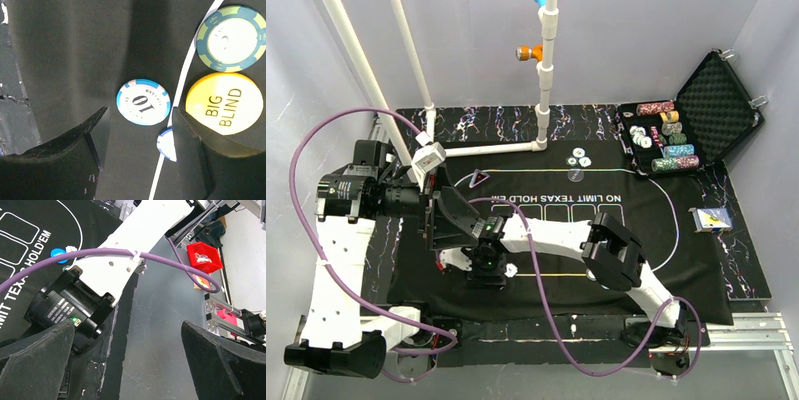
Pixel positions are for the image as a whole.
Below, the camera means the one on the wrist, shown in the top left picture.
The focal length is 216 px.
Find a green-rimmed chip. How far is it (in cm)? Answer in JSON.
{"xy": [232, 38], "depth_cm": 12.4}
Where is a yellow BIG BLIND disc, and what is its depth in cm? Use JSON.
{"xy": [224, 103], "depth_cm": 14.7}
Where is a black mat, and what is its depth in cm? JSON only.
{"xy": [72, 36], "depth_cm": 14.2}
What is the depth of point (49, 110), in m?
0.182
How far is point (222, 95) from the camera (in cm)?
14.4
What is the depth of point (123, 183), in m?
0.220
